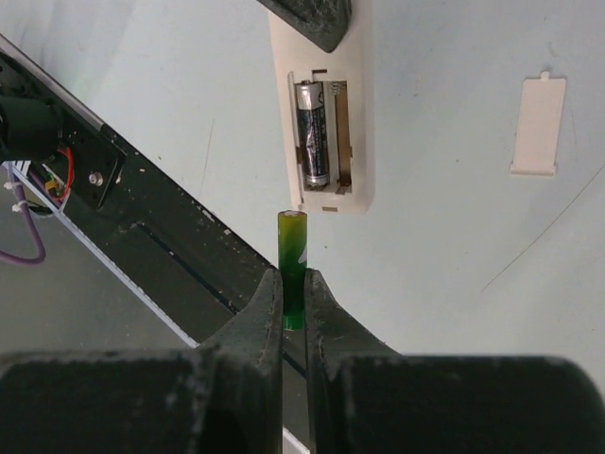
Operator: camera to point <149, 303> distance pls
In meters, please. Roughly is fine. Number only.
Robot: 0.42
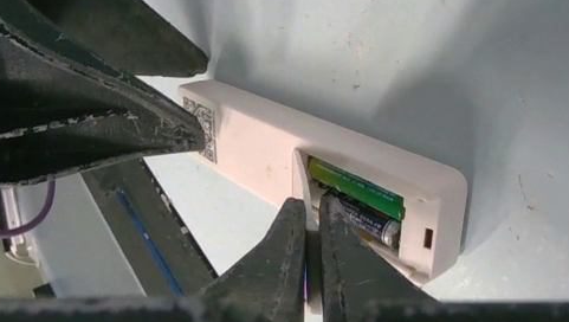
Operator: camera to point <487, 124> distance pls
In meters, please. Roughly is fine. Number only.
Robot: 0.14
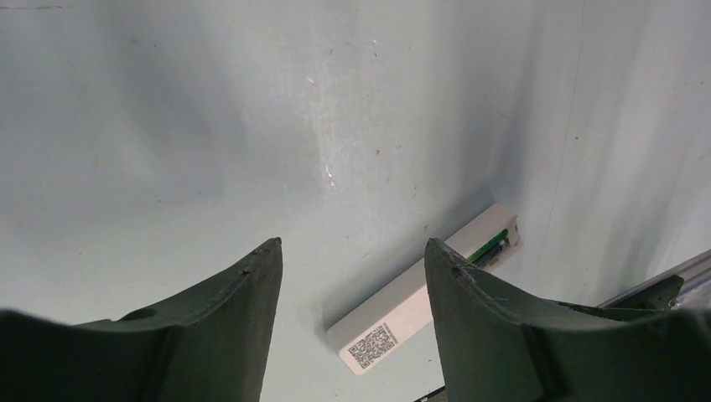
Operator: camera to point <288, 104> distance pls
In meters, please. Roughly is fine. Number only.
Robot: 0.17
